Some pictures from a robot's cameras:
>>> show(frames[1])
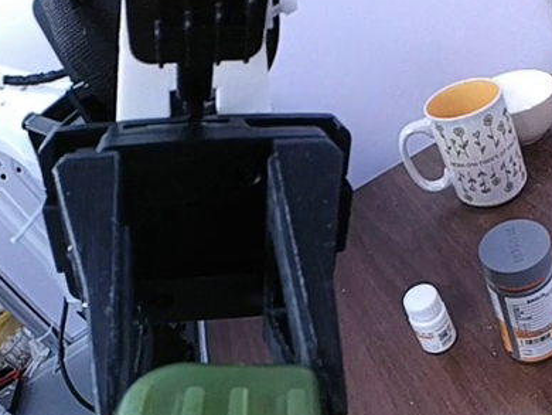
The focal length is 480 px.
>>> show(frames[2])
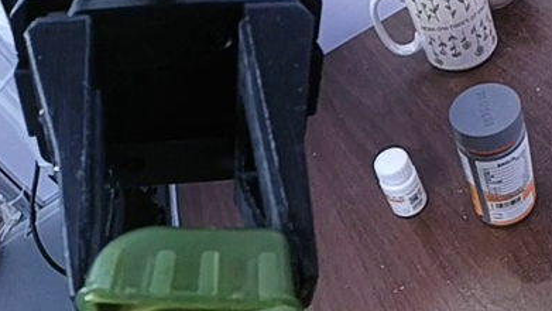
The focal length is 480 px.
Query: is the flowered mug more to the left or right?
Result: right
